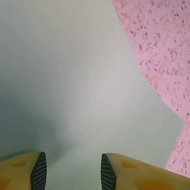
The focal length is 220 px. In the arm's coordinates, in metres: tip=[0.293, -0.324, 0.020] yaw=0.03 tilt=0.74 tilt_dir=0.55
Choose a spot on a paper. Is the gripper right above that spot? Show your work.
Paper: pixel (2, 47)
Where the gripper would land: (59, 154)
Gap right in the picture ≈ -0.025 m
Gap up in the picture ≈ 0.048 m
Picture right, in the arm's axes = (cos(yaw), sin(yaw)) = (cos(0.03), sin(0.03)) = (1.000, 0.030)
Picture up, in the arm's axes = (-sin(yaw), cos(yaw)) = (-0.030, 1.000)
Move = gap right × picture right + gap up × picture up = -0.025 × (1.000, 0.030) + 0.048 × (-0.030, 1.000) = (-0.026, 0.047) m
New position = tip + move = (0.293, -0.324) + (-0.026, 0.047) = (0.267, -0.277) m
Distance to move = √((-0.026)² + 0.047²) = 0.054 m
Lined up (within 0.02 m)? 0.054 ≥ 0.02, so no
